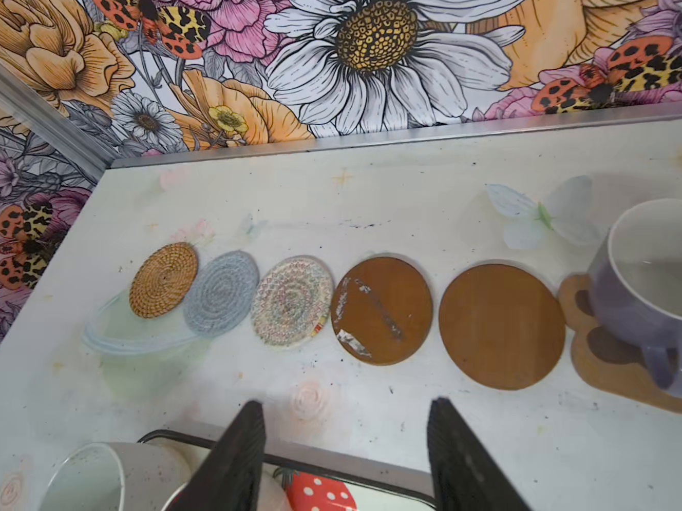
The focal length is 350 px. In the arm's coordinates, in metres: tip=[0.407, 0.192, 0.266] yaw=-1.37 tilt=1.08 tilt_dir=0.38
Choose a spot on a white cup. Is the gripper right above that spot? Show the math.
White cup: at (138, 471)
Going straight down, the gripper lands at: (436, 449)
Offset right in the image ≈ -0.235 m
Offset up in the image ≈ -0.013 m
Image right, in the arm's axes = (cos(yaw), sin(yaw)) = (cos(-1.37), sin(-1.37)) = (0.199, -0.980)
Image up, in the arm's axes = (-sin(yaw), cos(yaw)) = (0.980, 0.199)
Move = offset right × image right + offset up × image up = -0.235 × (0.199, -0.980) + (-0.013) × (0.980, 0.199) = (-0.060, 0.228) m
Goal = tip + move = (0.407, 0.192) + (-0.060, 0.228) = (0.347, 0.420) m
Distance to move = √((-0.060)² + 0.228²) = 0.236 m
Lined up (within 0.02 m)? 0.236 ≥ 0.02, so no
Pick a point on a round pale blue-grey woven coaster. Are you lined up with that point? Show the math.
Round pale blue-grey woven coaster: at (217, 304)
Going straight down, the gripper lands at: (436, 449)
Offset right in the image ≈ -0.251 m
Offset up in the image ≈ 0.151 m
Image right, in the arm's axes = (cos(yaw), sin(yaw)) = (cos(-1.37), sin(-1.37)) = (0.199, -0.980)
Image up, in the arm's axes = (-sin(yaw), cos(yaw)) = (0.980, 0.199)
Move = offset right × image right + offset up × image up = -0.251 × (0.199, -0.980) + 0.151 × (0.980, 0.199) = (0.098, 0.276) m
Goal = tip + move = (0.407, 0.192) + (0.098, 0.276) = (0.505, 0.468) m
Distance to move = √(0.098² + 0.276²) = 0.293 m
Lined up (within 0.02 m)? 0.293 ≥ 0.02, so no
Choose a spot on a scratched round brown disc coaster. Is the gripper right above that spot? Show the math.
Scratched round brown disc coaster: at (381, 300)
Going straight down, the gripper lands at: (436, 449)
Offset right in the image ≈ -0.038 m
Offset up in the image ≈ 0.127 m
Image right, in the arm's axes = (cos(yaw), sin(yaw)) = (cos(-1.37), sin(-1.37)) = (0.199, -0.980)
Image up, in the arm's axes = (-sin(yaw), cos(yaw)) = (0.980, 0.199)
Move = offset right × image right + offset up × image up = -0.038 × (0.199, -0.980) + 0.127 × (0.980, 0.199) = (0.117, 0.063) m
Goal = tip + move = (0.407, 0.192) + (0.117, 0.063) = (0.524, 0.255) m
Distance to move = √(0.117² + 0.063²) = 0.133 m
Lined up (within 0.02 m)? 0.133 ≥ 0.02, so no
